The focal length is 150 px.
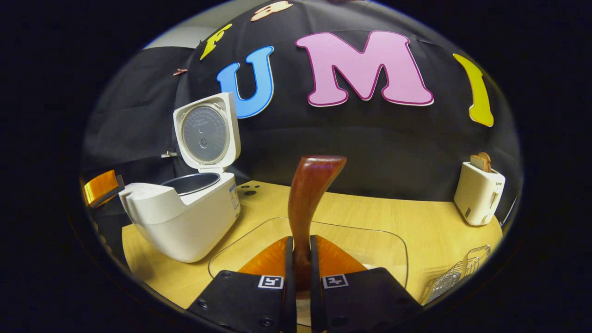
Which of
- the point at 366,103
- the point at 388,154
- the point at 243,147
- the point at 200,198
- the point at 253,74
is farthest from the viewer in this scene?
the point at 243,147

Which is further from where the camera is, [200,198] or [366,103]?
[366,103]

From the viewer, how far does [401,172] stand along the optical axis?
37.1 centimetres

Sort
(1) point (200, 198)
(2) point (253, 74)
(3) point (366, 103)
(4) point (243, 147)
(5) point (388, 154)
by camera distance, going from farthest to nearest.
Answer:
(4) point (243, 147), (2) point (253, 74), (5) point (388, 154), (3) point (366, 103), (1) point (200, 198)

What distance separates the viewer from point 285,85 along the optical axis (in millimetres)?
399

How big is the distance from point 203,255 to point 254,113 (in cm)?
51.6

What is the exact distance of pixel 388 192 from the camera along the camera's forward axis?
42.5 centimetres

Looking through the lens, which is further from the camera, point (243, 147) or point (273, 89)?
point (243, 147)

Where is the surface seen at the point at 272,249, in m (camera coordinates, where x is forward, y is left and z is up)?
(0.107, 0.021, -0.075)

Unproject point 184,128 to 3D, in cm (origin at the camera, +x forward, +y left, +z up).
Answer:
(33.5, 34.5, 14.5)

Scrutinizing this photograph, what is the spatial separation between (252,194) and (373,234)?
18.30 inches

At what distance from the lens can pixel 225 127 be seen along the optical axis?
333 mm

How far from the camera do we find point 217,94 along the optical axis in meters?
0.286

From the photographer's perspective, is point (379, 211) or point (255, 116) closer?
point (379, 211)

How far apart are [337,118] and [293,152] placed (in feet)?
0.689

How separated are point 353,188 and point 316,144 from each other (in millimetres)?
215

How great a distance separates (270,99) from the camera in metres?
0.442

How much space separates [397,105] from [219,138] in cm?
48.4

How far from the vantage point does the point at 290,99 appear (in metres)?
0.417

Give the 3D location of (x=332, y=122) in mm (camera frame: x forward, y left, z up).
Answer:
(400, -100, 158)

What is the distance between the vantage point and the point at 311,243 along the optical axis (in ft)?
0.376

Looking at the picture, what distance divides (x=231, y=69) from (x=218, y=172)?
48.5 centimetres

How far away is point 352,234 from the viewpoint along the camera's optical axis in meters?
0.297
